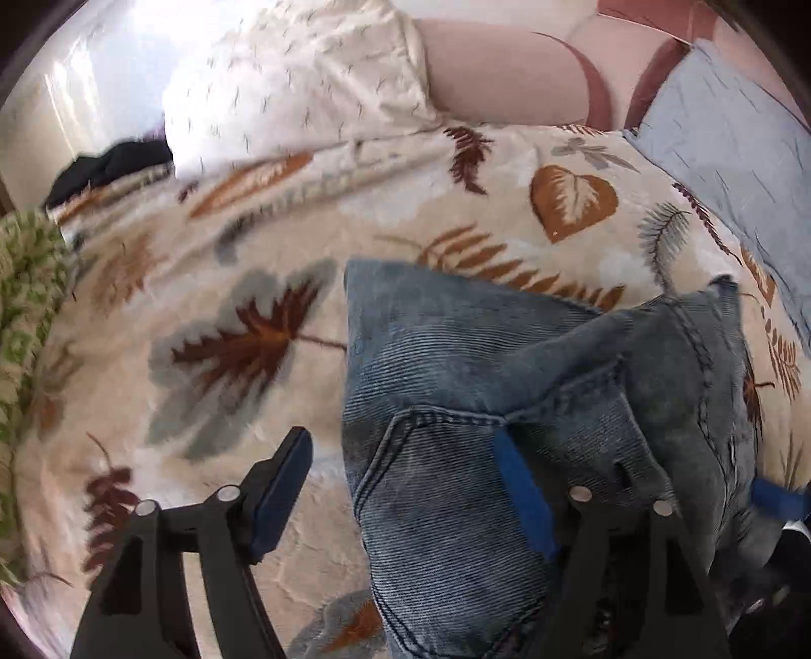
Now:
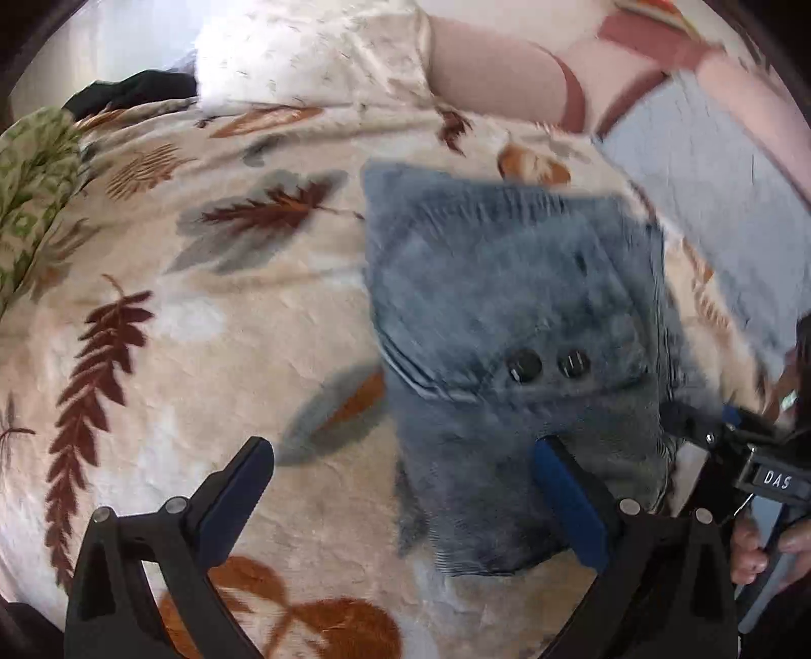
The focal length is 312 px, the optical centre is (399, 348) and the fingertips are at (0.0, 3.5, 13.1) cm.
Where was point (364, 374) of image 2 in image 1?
[361, 601]
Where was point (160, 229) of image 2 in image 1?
[135, 370]
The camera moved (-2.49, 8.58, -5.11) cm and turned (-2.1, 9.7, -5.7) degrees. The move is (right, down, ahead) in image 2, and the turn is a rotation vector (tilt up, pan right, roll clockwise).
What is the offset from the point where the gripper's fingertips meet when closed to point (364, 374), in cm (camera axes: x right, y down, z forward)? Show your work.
Same point in image 1: (361, 601)
Lens distortion: too large to triangulate
Depth by eye ≈ 14.6 cm
Right of the camera = (x − centre x) × depth / focal length = (364 − 399) × 14.6 / 312 = -1.6 cm
Down from the camera = (y − centre y) × depth / focal length = (374 − 348) × 14.6 / 312 = 1.2 cm
From the fingertips = (right, down, depth) − fingertips = (-1.6, 1.2, 14.6) − (0.0, 3.5, 13.1) = (-1.6, -2.3, 1.5) cm
Would closing now pinch that exact spot? no
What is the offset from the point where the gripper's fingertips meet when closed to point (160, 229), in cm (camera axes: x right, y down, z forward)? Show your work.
Same point in image 1: (135, 370)
Lens distortion: too large to triangulate
Depth by eye ≈ 17.8 cm
Right of the camera ≈ -18.9 cm
Down from the camera ≈ -9.4 cm
From the fingertips = (right, down, depth) − fingertips = (-18.9, -9.4, 17.8) − (0.0, 3.5, 13.1) = (-18.9, -12.9, 4.7) cm
Would closing now pinch that exact spot? no
